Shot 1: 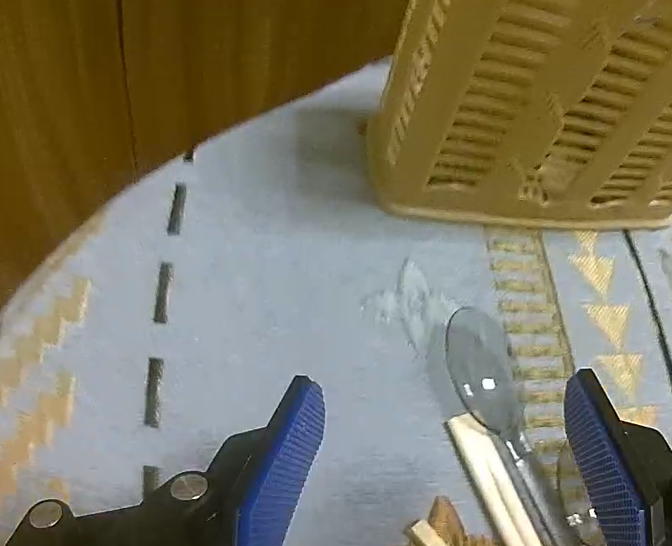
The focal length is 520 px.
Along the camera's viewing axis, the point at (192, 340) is 19.3 centimetres out.
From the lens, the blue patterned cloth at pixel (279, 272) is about 21.3 centimetres away.
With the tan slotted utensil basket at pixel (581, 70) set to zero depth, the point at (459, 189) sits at 6.3 centimetres.
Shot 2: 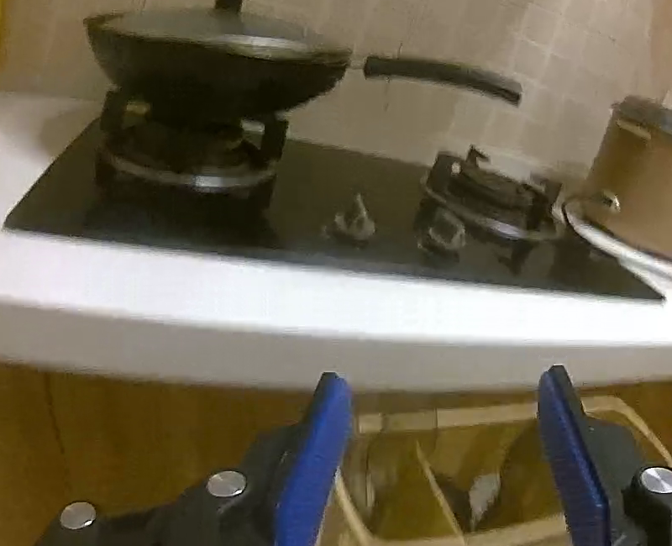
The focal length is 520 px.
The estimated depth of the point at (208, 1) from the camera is 73.4 centimetres.
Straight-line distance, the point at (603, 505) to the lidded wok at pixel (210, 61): 44.9 centimetres.
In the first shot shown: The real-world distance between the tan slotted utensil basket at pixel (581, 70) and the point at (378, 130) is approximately 10.5 centimetres.
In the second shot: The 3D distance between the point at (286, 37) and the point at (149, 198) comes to 19.6 centimetres.
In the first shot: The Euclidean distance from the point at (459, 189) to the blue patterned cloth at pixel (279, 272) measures 8.7 centimetres.
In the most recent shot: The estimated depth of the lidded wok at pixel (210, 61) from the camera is 42.5 centimetres.
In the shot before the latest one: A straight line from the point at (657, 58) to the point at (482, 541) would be 19.0 centimetres long.
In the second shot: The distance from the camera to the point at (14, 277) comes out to 30.4 centimetres.
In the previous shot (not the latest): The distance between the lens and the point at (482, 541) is 16.6 centimetres.
